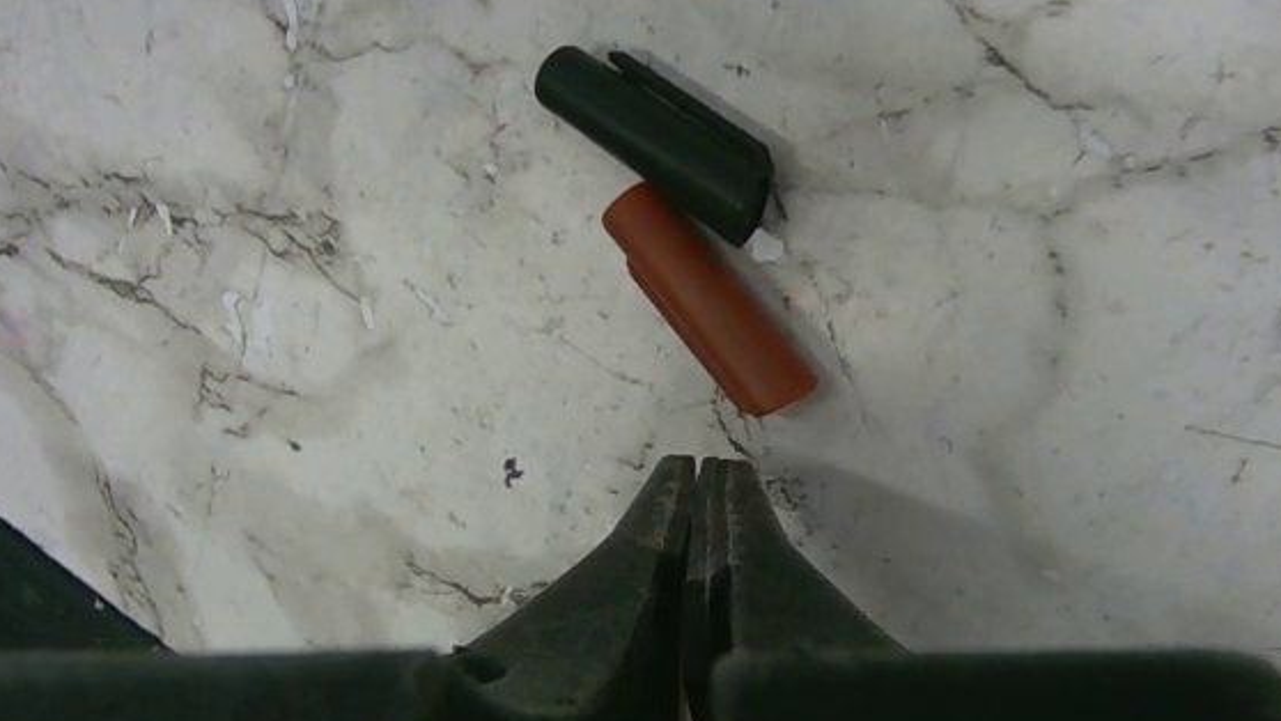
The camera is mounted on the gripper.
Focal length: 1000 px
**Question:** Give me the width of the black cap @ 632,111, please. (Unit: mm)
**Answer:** 14

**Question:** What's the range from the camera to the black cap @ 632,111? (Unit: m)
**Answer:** 0.151

